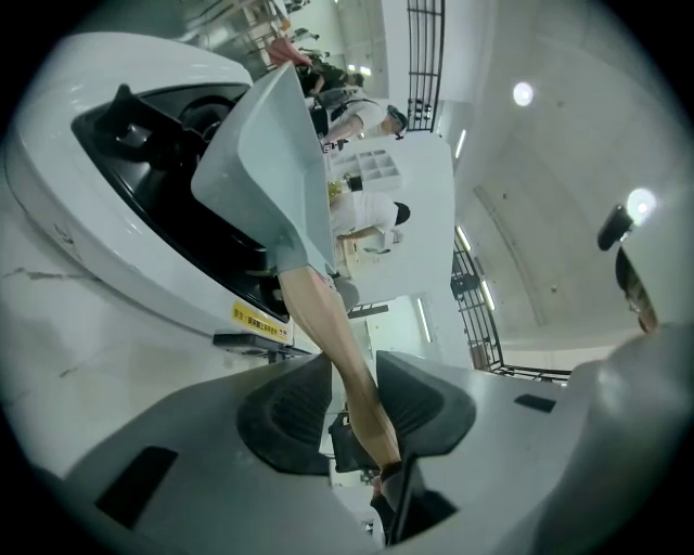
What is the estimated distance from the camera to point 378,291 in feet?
7.104

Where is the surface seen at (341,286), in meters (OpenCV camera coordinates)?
(-0.114, 0.132, 2.030)

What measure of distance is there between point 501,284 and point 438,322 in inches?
152.03

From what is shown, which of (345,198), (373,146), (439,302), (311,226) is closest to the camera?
(311,226)

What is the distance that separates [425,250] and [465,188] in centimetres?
568.8

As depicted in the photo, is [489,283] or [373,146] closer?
[373,146]

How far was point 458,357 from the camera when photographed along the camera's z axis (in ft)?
10.585

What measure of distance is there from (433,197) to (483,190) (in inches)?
187.98

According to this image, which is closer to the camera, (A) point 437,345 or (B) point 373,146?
(B) point 373,146

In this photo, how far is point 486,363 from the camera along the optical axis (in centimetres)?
287.9

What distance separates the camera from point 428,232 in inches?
91.76

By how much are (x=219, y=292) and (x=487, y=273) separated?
8.177 m

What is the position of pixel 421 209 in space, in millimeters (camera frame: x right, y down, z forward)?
(1170, -1096, 2470)

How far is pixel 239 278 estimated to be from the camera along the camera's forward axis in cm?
11.4

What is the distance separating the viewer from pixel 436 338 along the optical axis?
4.164m

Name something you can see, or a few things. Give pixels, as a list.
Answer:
- stove (165, 197)
- pan (275, 162)
- handle (342, 347)

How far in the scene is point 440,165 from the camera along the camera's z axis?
9.158 feet

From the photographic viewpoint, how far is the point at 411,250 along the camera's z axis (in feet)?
7.449
